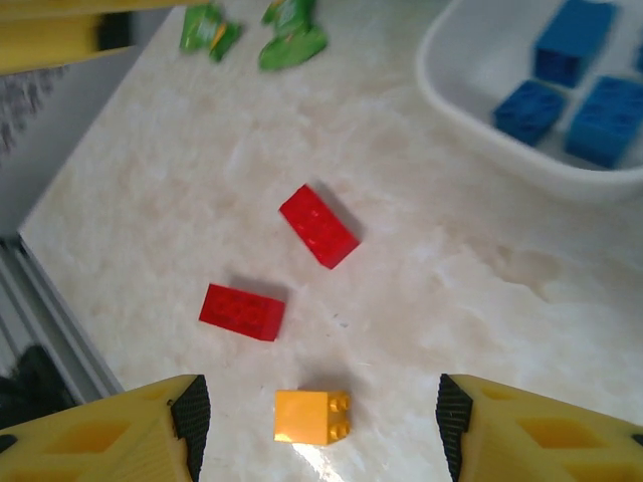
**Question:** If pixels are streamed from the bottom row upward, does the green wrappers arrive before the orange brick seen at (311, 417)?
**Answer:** No

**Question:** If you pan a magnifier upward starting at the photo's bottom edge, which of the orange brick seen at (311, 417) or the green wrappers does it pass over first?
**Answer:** The orange brick

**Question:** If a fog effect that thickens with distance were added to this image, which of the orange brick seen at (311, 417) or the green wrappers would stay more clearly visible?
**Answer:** The orange brick

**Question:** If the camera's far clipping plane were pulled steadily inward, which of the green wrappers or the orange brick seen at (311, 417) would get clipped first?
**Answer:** The green wrappers

